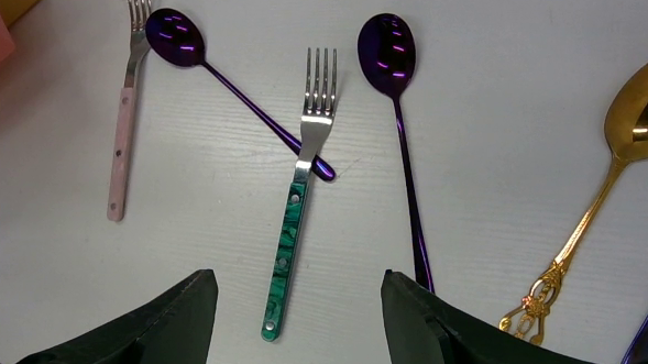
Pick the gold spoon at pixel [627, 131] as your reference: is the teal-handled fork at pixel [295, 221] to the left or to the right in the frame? Left.
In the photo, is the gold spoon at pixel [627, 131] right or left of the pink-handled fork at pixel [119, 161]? Right.
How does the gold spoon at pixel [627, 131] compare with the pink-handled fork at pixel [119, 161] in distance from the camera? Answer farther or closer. Closer.
